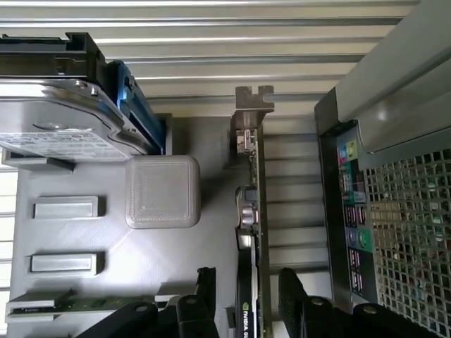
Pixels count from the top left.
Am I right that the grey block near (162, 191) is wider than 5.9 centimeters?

no

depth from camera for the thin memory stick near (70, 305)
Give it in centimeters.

I'd estimate 21.5 centimeters.

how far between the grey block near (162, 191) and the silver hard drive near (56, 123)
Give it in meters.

Roughly 0.073 meters in a straight line.

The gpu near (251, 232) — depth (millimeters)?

The camera is 174 millimeters from the gpu near (251, 232).

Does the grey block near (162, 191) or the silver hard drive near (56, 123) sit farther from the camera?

My answer is the silver hard drive.

